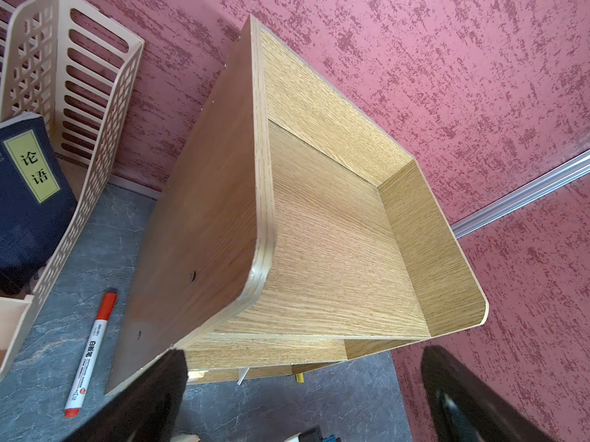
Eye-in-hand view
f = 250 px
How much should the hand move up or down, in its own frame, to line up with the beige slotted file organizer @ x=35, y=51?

up 12 centimetres

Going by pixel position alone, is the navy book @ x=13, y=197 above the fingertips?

yes

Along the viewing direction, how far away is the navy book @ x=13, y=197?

around 29 centimetres

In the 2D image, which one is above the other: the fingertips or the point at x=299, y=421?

the fingertips

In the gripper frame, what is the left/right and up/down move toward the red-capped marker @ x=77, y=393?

left 29 centimetres; down 24 centimetres

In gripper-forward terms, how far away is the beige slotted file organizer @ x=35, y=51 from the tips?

around 26 centimetres

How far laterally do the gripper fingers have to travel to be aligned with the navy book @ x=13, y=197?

left 35 centimetres

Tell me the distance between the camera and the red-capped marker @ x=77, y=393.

around 31 centimetres

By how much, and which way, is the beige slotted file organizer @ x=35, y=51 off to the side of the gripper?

left 30 centimetres

